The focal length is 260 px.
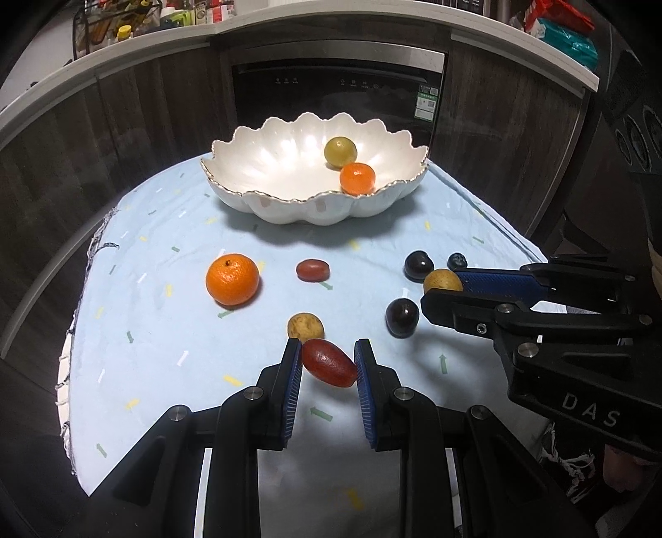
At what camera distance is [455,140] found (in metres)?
0.46

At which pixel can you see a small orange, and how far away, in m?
(357, 178), 0.284 m

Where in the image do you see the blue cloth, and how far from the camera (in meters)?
(145, 331), 0.184 meters

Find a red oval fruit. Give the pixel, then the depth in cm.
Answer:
(328, 363), 11.0 cm

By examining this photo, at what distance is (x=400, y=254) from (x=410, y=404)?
0.19m

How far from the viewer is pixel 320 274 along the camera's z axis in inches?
8.67

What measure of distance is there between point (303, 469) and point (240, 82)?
2.824 ft

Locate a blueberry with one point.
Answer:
(457,261)

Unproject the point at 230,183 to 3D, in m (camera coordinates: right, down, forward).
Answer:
(-0.124, -0.124, 0.289)

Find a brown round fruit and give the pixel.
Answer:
[306, 326]

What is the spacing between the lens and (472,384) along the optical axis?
0.16m

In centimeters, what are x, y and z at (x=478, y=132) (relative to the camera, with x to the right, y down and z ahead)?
(33.2, -32.7, 41.3)

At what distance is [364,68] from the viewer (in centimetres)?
41.9

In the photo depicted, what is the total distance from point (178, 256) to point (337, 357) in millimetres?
221

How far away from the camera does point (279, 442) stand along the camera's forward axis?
6.6cm

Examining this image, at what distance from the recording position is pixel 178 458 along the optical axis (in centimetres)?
4.7

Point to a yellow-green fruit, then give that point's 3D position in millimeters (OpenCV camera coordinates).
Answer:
(339, 151), at (17, -181, 321)

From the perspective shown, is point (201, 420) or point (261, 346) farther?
point (261, 346)

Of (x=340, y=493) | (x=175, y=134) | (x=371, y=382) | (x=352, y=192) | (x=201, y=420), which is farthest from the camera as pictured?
(x=175, y=134)

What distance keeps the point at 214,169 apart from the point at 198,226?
7.2cm

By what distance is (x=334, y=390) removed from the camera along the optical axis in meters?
0.16

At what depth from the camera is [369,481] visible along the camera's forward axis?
12.0cm

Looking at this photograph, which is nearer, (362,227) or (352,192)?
(362,227)
